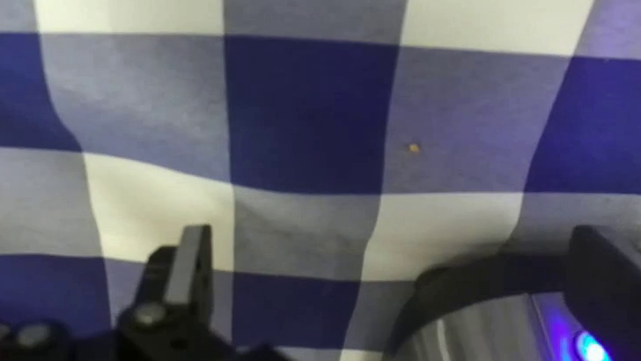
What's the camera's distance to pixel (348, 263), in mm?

Pixel (348, 263) sits about 191 millimeters away.

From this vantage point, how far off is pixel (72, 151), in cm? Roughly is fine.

16 centimeters.

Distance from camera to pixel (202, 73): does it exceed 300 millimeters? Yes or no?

no

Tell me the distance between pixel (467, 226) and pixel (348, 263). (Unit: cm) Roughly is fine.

Somewhere around 4 centimeters.

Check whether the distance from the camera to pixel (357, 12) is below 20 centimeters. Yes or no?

yes

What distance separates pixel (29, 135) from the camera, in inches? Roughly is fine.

About 6 inches from the camera.

